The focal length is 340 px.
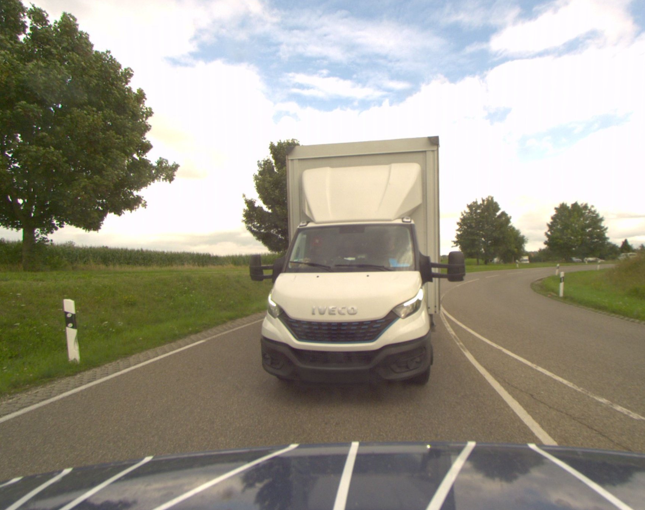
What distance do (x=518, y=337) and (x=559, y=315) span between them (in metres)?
4.50

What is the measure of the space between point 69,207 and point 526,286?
75.1ft

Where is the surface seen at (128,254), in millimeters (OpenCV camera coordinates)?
(-15659, -7, 30160)

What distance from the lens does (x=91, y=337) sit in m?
8.08

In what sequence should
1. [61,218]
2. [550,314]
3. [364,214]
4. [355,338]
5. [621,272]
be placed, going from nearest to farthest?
1. [355,338]
2. [364,214]
3. [550,314]
4. [61,218]
5. [621,272]

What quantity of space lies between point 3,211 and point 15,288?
9.92 metres

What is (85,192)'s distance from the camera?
44.1ft

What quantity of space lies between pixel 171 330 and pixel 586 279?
93.0 ft

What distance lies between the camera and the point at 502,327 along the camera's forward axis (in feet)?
27.0

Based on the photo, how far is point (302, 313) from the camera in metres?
3.62

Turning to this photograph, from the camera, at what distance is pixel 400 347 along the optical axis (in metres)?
3.54

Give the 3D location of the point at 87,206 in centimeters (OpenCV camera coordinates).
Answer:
(-896, -186, 1449)

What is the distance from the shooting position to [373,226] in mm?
5022

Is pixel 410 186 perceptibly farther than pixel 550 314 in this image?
No

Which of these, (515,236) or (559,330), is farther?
(515,236)

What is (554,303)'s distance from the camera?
1278 centimetres

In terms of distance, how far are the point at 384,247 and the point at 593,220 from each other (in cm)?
6915

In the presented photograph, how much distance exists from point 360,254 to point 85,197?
12445 millimetres

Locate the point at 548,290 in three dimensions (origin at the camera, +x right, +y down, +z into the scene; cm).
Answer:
(1173, 184, 1656)

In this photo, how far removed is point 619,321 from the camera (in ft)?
29.6

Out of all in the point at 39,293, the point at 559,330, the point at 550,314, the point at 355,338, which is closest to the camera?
the point at 355,338

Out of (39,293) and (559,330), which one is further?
(39,293)

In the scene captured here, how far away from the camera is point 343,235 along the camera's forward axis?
504 cm
